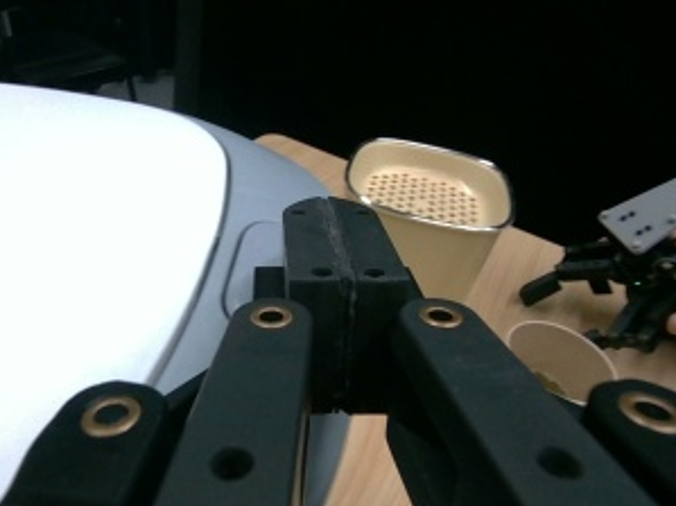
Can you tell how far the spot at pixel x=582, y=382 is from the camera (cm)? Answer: approximately 38.9 centimetres
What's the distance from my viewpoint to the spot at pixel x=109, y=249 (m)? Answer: approximately 0.121 metres
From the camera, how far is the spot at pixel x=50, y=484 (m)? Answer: approximately 0.048 metres
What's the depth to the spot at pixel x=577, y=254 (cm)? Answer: approximately 51.0 centimetres
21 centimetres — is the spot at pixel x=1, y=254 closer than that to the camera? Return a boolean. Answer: true
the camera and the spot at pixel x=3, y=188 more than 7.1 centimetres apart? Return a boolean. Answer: true
